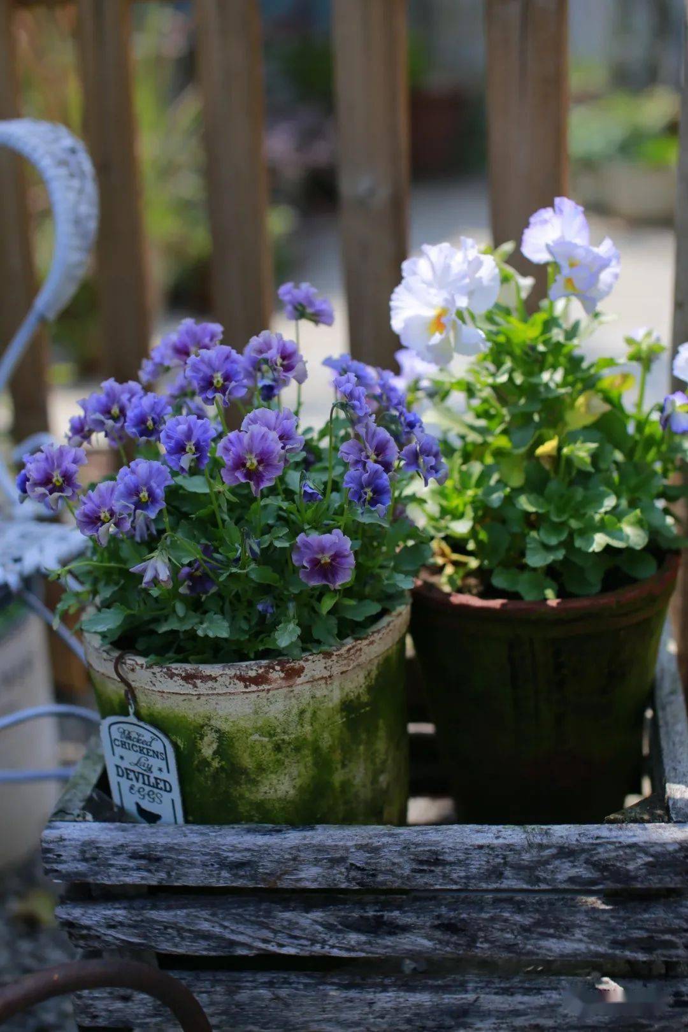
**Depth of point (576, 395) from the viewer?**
About 1065 mm

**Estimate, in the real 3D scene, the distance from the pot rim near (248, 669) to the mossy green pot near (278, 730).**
About 43 mm

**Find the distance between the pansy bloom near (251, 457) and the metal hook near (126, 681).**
About 150 mm

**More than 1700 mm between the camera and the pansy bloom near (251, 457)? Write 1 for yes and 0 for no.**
0

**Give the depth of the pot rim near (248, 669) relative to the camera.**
About 919 mm

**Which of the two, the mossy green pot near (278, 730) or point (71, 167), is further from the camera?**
Point (71, 167)

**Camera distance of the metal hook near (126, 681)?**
About 950 mm

